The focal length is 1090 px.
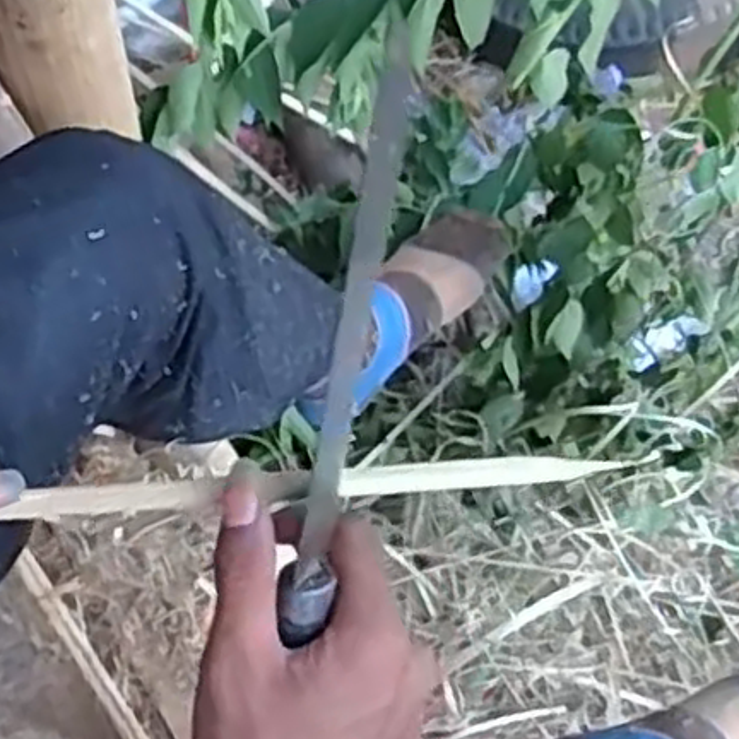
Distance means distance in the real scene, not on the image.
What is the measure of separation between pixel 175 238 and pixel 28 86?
20.7cm

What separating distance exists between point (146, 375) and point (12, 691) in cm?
14.6

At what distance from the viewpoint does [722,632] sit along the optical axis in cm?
115.5

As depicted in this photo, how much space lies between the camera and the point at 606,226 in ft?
2.706

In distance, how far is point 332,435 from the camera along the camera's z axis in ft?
1.156

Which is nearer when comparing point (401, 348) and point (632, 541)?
point (401, 348)

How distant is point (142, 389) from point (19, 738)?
0.523 feet

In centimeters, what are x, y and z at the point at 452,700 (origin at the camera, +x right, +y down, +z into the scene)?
(8.3, 33.5, 111.8)

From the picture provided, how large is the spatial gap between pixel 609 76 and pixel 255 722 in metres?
1.141

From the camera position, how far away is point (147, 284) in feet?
1.484

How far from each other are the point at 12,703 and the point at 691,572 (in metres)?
0.872

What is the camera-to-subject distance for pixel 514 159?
3.440ft

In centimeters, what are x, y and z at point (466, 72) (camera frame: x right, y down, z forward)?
(12.9, -40.1, 147.8)

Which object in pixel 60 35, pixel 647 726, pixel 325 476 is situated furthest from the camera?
pixel 647 726

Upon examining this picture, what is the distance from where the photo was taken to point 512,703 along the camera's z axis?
111.7 cm

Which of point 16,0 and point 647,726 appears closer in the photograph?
point 16,0

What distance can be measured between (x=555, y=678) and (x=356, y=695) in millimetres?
825

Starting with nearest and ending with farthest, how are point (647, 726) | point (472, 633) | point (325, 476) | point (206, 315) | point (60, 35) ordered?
point (325, 476)
point (206, 315)
point (60, 35)
point (647, 726)
point (472, 633)

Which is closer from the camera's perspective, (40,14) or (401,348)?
(40,14)

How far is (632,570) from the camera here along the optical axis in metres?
1.149

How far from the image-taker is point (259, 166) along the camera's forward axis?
138.0 centimetres

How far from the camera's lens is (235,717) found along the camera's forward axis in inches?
13.60

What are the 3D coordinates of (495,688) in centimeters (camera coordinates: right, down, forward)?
(12.6, 32.2, 111.7)
